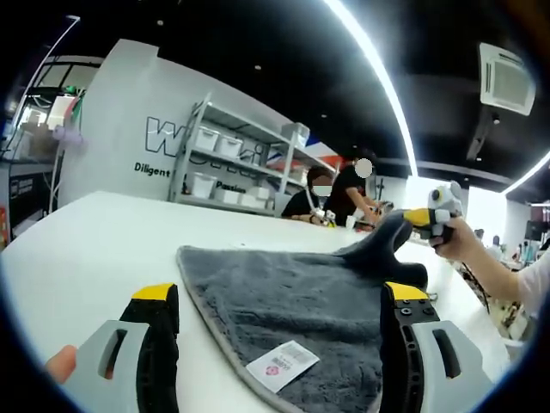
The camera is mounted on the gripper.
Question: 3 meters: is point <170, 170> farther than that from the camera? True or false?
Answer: false

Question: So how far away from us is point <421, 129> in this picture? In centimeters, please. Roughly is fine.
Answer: approx. 271 centimeters

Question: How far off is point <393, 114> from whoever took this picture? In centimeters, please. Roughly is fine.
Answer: approx. 264 centimeters

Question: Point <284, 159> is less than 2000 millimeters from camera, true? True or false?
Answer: false

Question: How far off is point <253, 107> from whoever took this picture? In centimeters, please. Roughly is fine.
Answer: approx. 291 centimeters

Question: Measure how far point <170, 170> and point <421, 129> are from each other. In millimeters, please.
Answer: approx. 4702 millimeters

